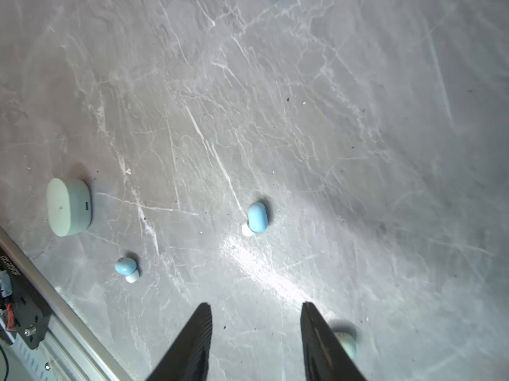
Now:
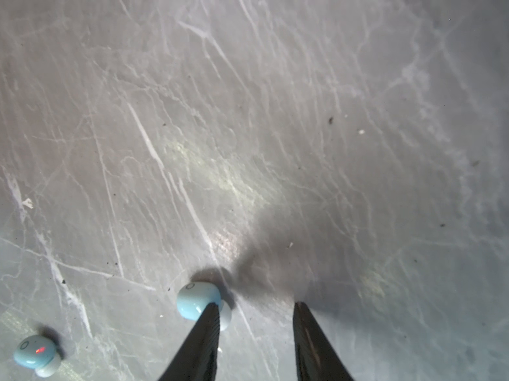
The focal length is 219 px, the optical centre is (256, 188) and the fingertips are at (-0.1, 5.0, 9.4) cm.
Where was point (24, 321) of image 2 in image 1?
[118, 250]
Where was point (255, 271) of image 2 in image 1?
[255, 192]
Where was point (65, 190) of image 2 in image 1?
[150, 160]
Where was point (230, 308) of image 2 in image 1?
[241, 219]
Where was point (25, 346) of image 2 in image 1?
[121, 260]
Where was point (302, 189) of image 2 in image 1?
[277, 139]
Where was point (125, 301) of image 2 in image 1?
[180, 225]
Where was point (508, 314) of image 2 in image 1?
[398, 196]
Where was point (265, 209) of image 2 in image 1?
[258, 153]
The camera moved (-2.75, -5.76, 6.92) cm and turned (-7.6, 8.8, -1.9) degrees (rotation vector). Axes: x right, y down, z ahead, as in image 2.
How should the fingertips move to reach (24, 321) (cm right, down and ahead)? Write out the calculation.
Match in image 1: (118, 250)
Lens distortion: small
Without the rotation = (118, 250) rotated by (7.6, -8.8, 1.9) degrees = (69, 219)
Parallax in y = 219 - 321 = -102 px
Pixels from centre = 219 - 188 = 31 px
Depth = (focal length * move down - pixels from centre * move ahead) / parallax = (219 * (-5.76) - 31 * 6.92) / (-102) = (-1261.44 - 214.52) / (-102) = -1475.96 / (-102) = 14.5 cm
Right of the camera: about -15.4 cm
Down from the camera: about 8.3 cm
From the fingertips = (right, down, depth) - fingertips = (-15.4, 8.3, 14.5) - (-0.1, 5.0, 9.4) = (-15.3, 3.3, 5.1) cm
Between the fingers? no
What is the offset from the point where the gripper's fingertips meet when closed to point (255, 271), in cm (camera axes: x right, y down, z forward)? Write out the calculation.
Match in image 1: (255, 192)
Lens distortion: small
Without the rotation = (255, 192) rotated by (7.6, -8.8, 1.9) degrees = (221, 162)
Parallax in y = 162 - 271 = -109 px
Pixels from centre = 162 - 188 = -26 px
Depth = (focal length * move down - pixels from centre * move ahead) / parallax = (219 * (-5.76) - (-26) * 6.92) / (-109) = (-1261.44 - (-179.92)) / (-109) = -1081.52 / (-109) = 9.9 cm
Right of the camera: about 0.0 cm
Down from the camera: about 3.5 cm
From the fingertips = (right, down, depth) - fingertips = (0.0, 3.5, 9.9) - (-0.1, 5.0, 9.4) = (0.1, -1.5, 0.5) cm
Between the fingers? maybe
